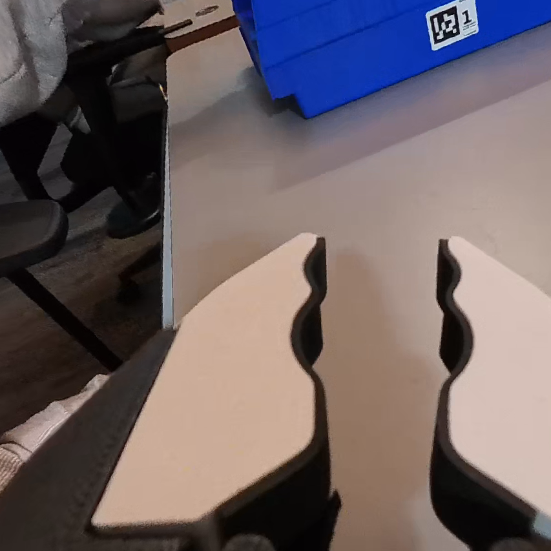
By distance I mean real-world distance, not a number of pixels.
I'm wondering how far the point at column 162, row 493 is from the point at column 298, row 493. A rough figure will do. 2 centimetres
Report the depth value at the point at column 259, row 112. A rough figure will do. 46 centimetres
From the camera, how far is the point at column 298, row 493? A rough figure will do. 7 centimetres
which is nearer, the point at column 162, row 493 or the point at column 110, row 228 the point at column 162, row 493
Find the depth of the point at column 391, row 181. A rough figure will do. 32 centimetres
Checking: how far is the point at column 471, row 380 from my camera right now? A rough figure will do. 8 centimetres
Can you tell how far the point at column 411, row 137 is from the camera? A rough figure will do. 34 centimetres
